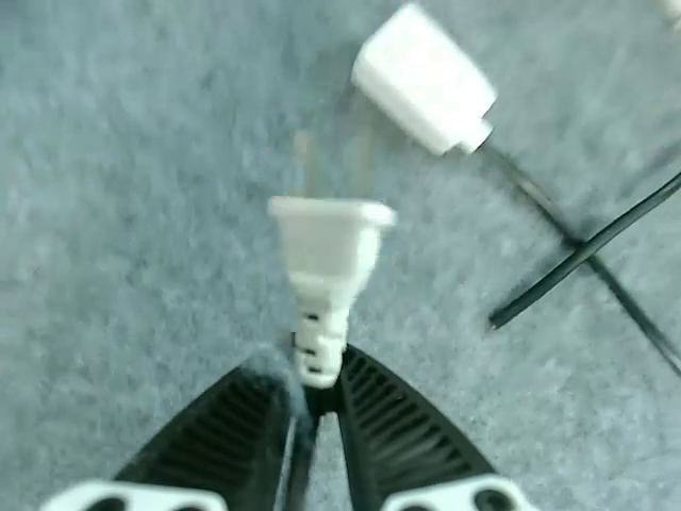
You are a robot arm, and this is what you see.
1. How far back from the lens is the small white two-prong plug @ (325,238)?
3.7 inches
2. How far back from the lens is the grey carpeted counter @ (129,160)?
6.5 inches
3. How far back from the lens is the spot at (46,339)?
6.1 inches
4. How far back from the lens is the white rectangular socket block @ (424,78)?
6.7 inches
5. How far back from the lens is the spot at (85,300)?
6.2 inches
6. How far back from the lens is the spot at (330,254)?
3.7 inches
